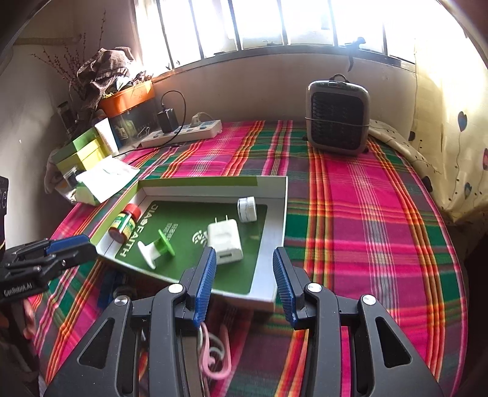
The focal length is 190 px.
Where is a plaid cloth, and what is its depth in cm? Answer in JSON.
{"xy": [366, 229], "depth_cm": 18.3}
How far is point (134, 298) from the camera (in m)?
0.15
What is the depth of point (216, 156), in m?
0.36
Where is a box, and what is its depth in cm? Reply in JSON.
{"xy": [246, 283], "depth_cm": 16.5}
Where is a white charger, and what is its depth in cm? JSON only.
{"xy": [222, 234], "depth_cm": 18.7}
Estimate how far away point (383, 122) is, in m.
0.37
